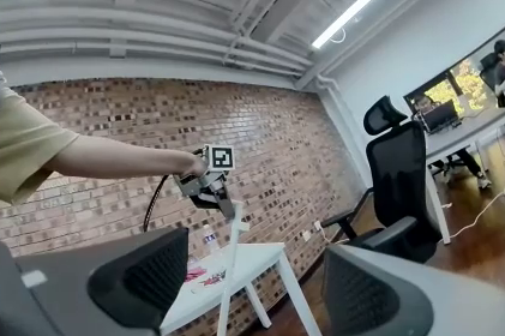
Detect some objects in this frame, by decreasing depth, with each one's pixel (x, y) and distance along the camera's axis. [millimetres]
clear plastic bottle: [210, 240]; 1063 mm
black office chair: [396, 159]; 826 mm

